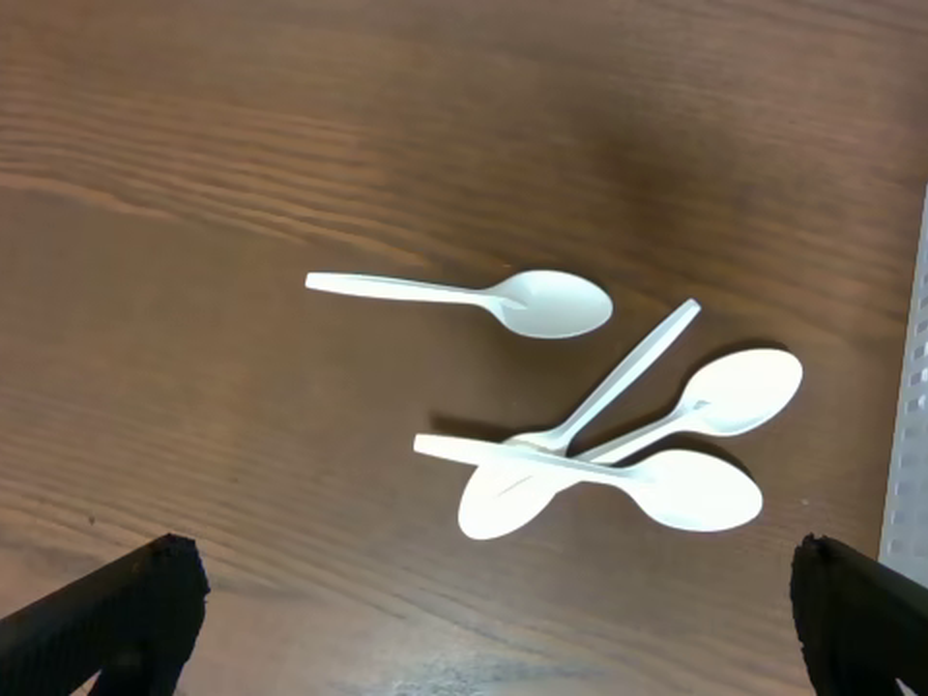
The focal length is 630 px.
> how far ahead of the gripper tips is the lone spoon near (505, 294) along its axis
In centimetres, please.
24.3 cm
> sideways move needed to align with the lone spoon near (505, 294)? In centimetres, please.
0.9 cm to the right
